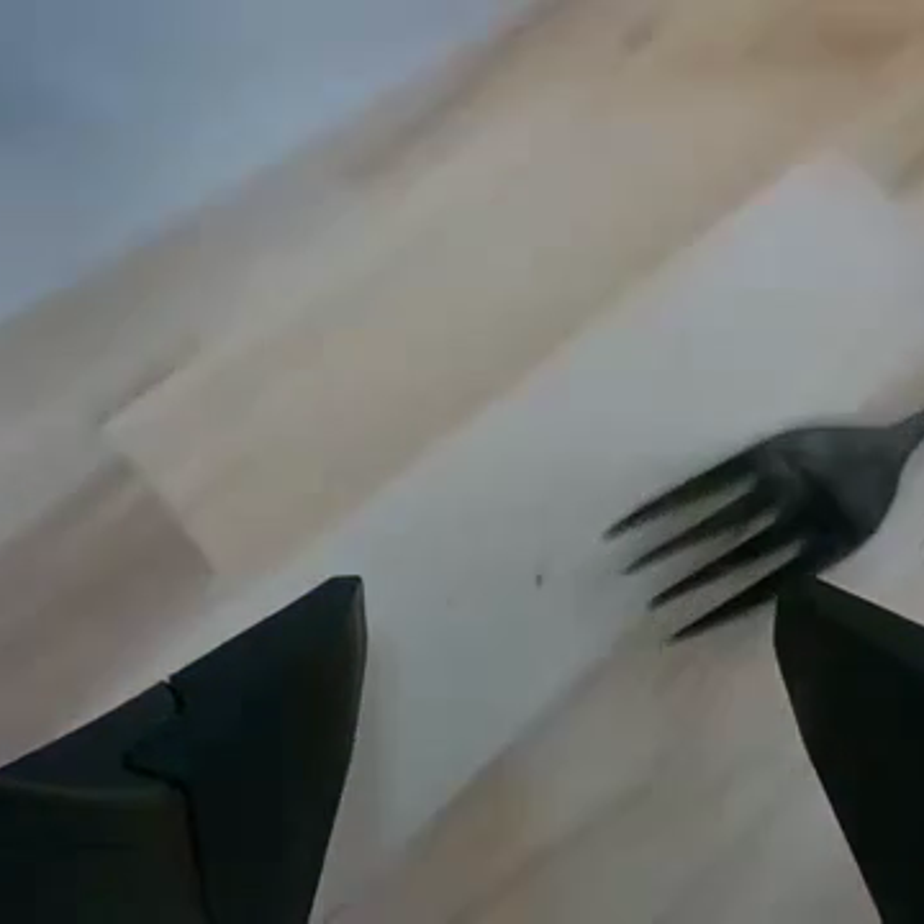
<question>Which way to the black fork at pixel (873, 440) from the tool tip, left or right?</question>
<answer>right</answer>
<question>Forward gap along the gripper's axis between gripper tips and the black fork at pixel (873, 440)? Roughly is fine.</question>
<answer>4 cm</answer>
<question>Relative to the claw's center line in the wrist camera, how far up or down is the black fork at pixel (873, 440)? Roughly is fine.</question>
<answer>1 cm up</answer>
